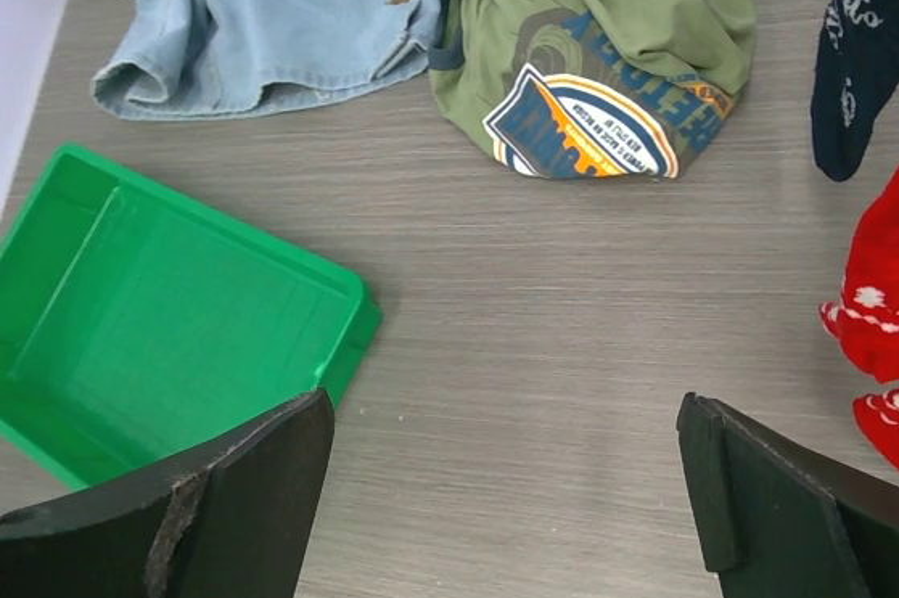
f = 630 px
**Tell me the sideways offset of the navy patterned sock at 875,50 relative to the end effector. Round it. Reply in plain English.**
15 centimetres to the right to line up with the navy patterned sock at 875,50.

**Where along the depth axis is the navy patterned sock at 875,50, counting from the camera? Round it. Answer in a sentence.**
Its depth is about 26 centimetres.

